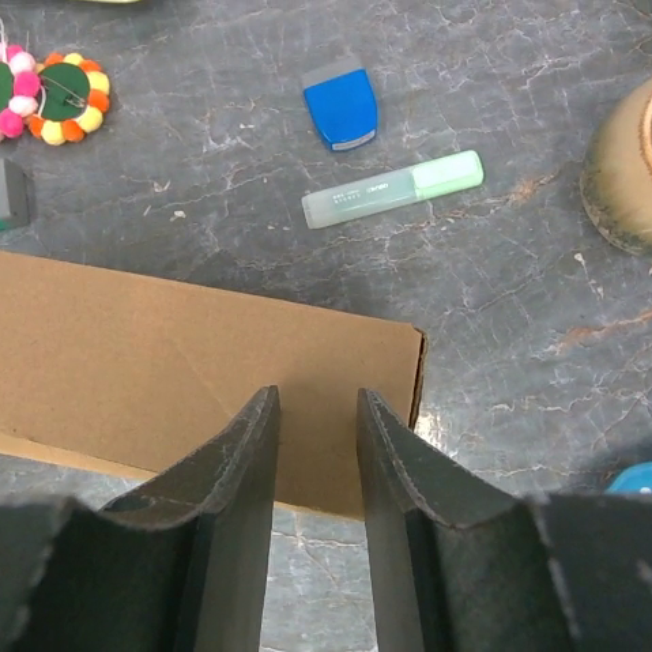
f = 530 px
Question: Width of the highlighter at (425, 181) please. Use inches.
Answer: 1 inch, roughly.

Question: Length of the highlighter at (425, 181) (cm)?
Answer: It's 12 centimeters long.

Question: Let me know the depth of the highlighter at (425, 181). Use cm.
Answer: Its depth is about 34 centimeters.

